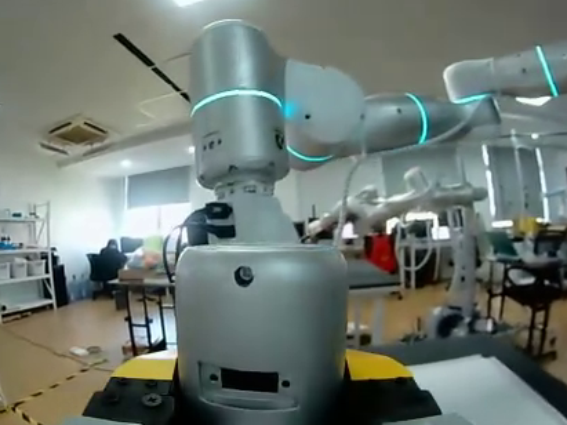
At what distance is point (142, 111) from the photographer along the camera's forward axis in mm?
3169

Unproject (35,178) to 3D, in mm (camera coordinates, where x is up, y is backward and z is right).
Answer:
(630, -3532, -4093)

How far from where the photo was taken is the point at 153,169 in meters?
5.009

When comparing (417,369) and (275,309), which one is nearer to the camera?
(275,309)

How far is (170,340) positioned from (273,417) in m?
2.903

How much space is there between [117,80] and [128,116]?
0.903m

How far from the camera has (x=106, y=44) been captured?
5.951ft

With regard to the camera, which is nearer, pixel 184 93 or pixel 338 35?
pixel 338 35

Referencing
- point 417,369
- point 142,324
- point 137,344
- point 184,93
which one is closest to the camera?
point 417,369

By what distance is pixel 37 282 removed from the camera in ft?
11.119

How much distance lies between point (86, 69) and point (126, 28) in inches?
28.27

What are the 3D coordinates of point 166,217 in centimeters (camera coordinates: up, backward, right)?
(-7.3, -489.6, -207.5)

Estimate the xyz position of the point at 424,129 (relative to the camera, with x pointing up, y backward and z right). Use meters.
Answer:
(0.131, -0.404, 0.219)

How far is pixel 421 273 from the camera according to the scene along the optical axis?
4407 millimetres

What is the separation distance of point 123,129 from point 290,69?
4093mm

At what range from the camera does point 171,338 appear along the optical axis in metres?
2.517

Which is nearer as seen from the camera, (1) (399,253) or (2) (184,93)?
(2) (184,93)

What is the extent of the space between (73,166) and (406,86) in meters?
5.366

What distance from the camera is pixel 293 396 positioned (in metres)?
0.071

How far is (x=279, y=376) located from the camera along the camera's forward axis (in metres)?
0.071

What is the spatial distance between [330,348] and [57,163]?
223.48 inches

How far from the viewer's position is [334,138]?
32.8cm

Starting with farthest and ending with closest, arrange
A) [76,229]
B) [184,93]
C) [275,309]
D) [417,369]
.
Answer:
[76,229] → [184,93] → [417,369] → [275,309]
